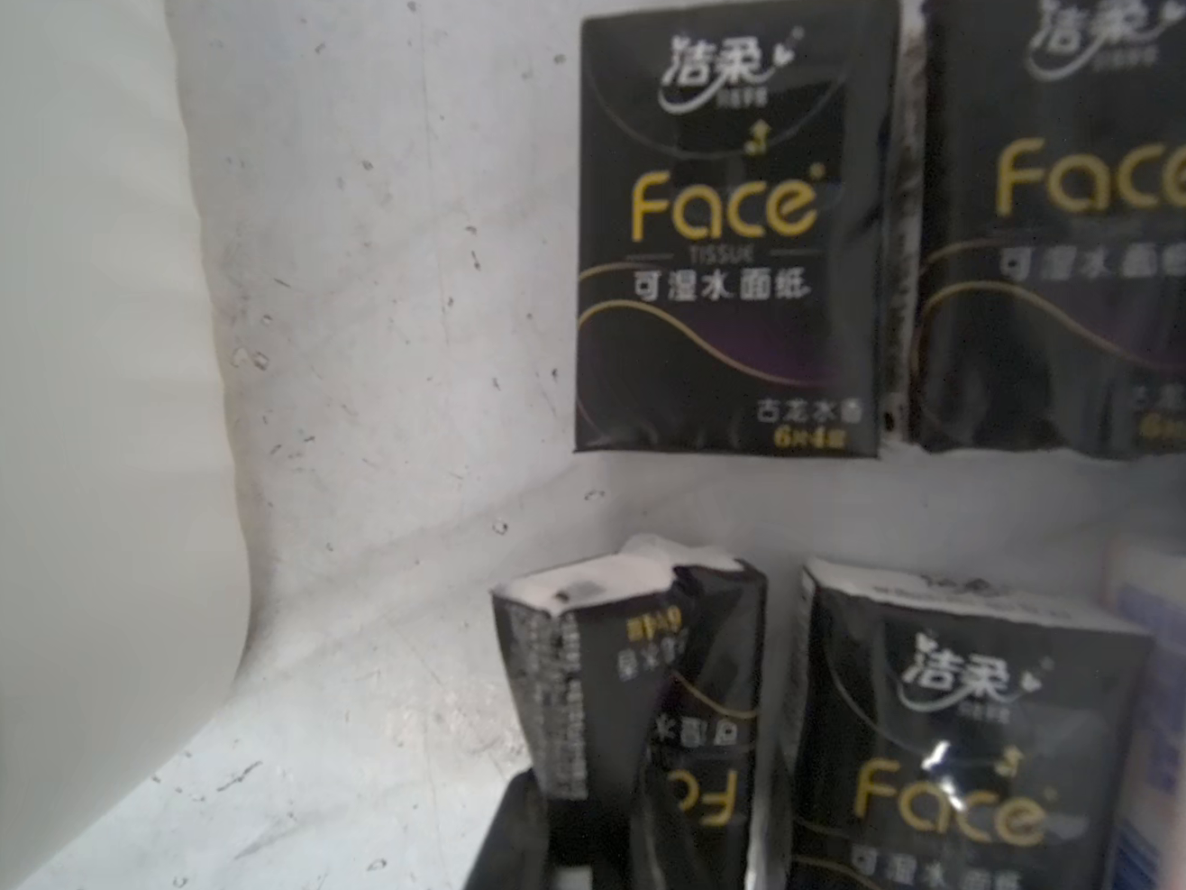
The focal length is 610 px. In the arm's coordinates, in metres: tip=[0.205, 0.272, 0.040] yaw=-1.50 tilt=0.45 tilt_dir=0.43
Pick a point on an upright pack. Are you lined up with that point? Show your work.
Upright pack: pixel (635, 666)
Where the gripper would land: (595, 803)
Error right in the picture ≈ 0.008 m
Error up in the picture ≈ 0.027 m
Picture right, in the arm's axes = (cos(yaw), sin(yaw)) = (cos(-1.50), sin(-1.50)) = (0.071, -0.997)
Picture up, in the arm's axes = (-sin(yaw), cos(yaw)) = (0.997, 0.071)
Move = error right × picture right + error up × picture up = 0.008 × (0.071, -0.997) + 0.027 × (0.997, 0.071) = (0.027, -0.006) m
Target = tip + move = (0.205, 0.272) + (0.027, -0.006) = (0.232, 0.266) m
Length of the move = √(0.027² + (-0.006)²) = 0.028 m
Lined up (within 0.02 m)? 0.028 ≥ 0.02, so no
